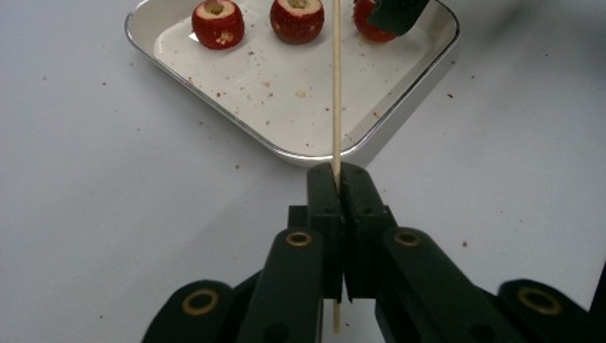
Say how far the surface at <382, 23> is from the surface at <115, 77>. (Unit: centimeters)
14.9 cm.
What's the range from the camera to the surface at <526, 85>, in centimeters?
18.6 cm.
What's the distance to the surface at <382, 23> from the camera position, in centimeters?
16.5 cm.
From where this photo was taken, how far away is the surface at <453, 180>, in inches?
5.9 in.
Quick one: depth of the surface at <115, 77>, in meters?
0.171 m.
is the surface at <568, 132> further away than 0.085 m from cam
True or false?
True.
